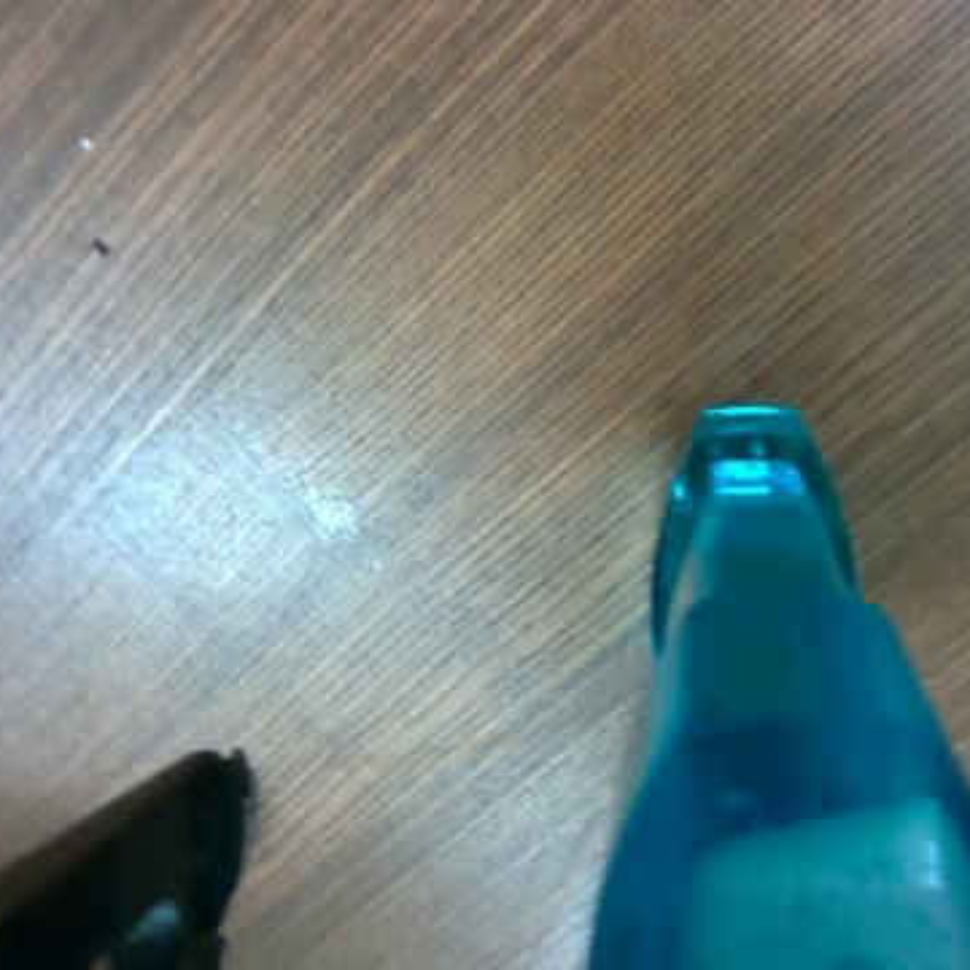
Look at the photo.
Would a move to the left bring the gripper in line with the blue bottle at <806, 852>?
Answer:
No.
